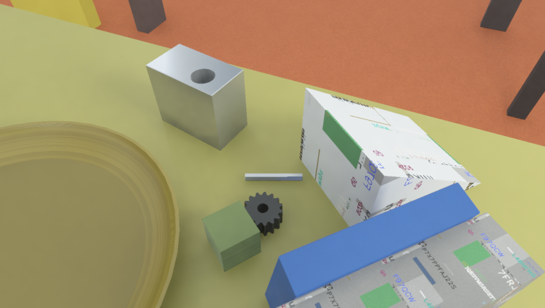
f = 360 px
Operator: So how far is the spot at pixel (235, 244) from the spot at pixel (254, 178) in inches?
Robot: 3.2
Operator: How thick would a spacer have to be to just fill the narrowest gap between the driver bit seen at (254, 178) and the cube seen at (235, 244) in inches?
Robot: 1.6
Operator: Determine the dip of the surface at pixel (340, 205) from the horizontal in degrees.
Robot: 90
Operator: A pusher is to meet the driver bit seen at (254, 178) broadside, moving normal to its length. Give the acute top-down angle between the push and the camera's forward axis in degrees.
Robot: 0
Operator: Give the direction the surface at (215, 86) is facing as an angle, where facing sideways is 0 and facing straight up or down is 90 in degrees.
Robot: 89
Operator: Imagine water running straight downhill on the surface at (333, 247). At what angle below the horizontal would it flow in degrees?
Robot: 12
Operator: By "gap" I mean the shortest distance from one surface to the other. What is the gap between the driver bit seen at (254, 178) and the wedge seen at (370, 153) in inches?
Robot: 0.3
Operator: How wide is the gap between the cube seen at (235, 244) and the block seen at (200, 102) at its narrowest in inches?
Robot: 3.2
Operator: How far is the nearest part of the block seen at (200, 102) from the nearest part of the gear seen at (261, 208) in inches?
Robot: 2.7
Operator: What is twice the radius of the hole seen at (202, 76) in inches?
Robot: 0.8
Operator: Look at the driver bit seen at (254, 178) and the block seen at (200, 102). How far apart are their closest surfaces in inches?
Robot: 1.6
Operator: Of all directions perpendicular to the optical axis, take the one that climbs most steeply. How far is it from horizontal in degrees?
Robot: 42
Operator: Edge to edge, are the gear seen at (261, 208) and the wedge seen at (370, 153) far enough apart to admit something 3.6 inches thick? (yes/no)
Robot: no
